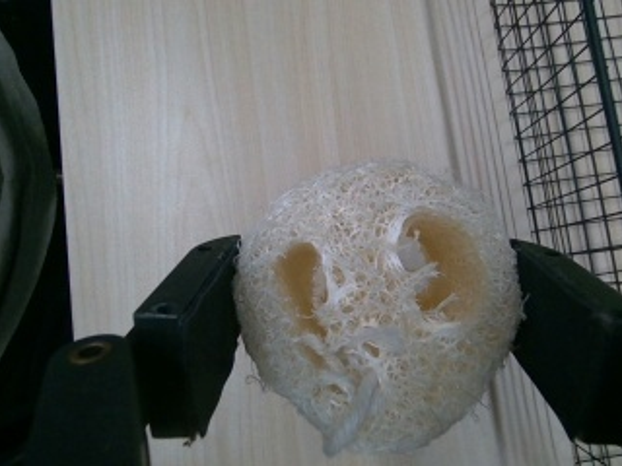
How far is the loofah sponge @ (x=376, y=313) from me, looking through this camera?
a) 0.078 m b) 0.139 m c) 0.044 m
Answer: a
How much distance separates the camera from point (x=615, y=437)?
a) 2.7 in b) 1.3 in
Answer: a
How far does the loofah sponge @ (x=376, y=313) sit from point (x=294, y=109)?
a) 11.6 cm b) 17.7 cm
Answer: b
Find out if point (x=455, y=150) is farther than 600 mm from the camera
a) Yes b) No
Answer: b
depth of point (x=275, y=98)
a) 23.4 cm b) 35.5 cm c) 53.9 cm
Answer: a
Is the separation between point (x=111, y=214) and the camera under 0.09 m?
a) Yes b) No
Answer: b
